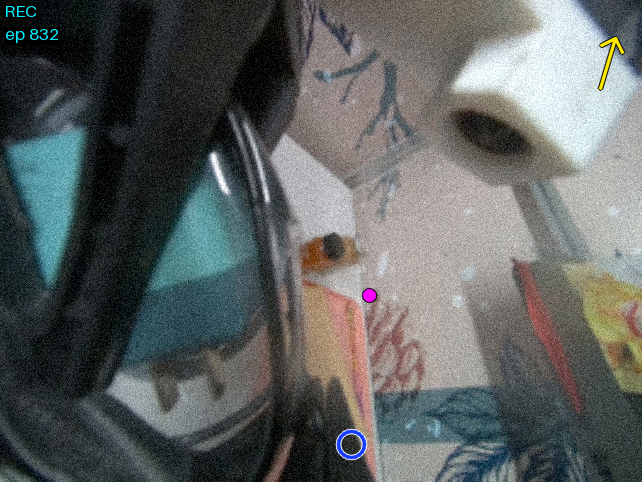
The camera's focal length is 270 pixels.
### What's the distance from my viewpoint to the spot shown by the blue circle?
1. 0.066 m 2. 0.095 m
1

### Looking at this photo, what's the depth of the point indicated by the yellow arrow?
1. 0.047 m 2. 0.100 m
1

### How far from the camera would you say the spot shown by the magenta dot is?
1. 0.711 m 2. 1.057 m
1

